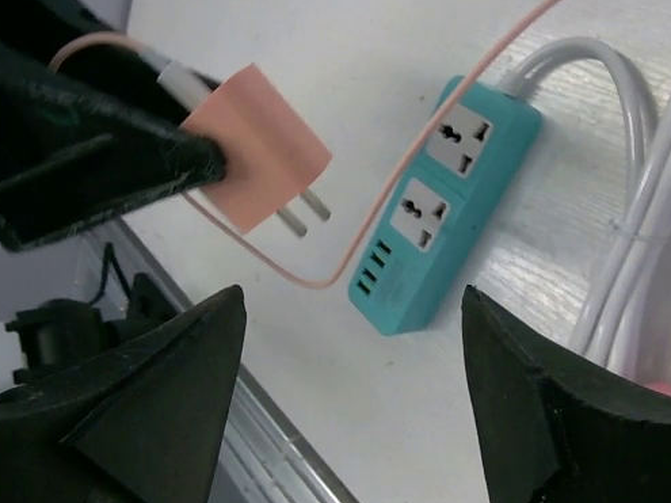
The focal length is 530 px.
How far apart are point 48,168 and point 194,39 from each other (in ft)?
1.401

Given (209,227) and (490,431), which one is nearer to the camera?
(490,431)

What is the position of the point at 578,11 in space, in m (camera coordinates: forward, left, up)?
(0.264, -0.127, 0.125)

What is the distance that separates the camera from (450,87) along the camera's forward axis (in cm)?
29.0

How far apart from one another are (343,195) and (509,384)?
12.35 inches

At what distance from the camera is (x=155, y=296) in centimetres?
61.4

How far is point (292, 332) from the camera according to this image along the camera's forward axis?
449mm

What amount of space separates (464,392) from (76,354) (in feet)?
1.152

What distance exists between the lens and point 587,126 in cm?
26.3

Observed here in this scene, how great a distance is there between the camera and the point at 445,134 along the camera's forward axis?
0.980 feet

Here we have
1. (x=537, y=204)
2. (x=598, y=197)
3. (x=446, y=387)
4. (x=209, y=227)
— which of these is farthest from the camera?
(x=209, y=227)

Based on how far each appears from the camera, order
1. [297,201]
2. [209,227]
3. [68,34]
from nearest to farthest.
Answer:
[68,34] → [297,201] → [209,227]

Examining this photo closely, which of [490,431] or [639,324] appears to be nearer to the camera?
[490,431]

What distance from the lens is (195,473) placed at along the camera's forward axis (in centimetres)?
11.1

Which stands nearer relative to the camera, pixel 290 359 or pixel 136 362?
pixel 136 362

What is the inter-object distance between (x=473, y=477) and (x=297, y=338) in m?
0.181

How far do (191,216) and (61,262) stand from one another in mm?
338

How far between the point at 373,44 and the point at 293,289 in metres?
0.203

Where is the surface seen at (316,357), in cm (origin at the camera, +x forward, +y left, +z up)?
(42.7, 1.5, -8.3)

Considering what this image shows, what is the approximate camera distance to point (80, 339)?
49.8 centimetres

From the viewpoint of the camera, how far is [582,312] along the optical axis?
0.757ft

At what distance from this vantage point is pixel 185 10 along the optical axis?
0.575 meters

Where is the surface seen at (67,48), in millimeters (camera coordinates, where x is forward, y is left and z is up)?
(187, 93, 71)
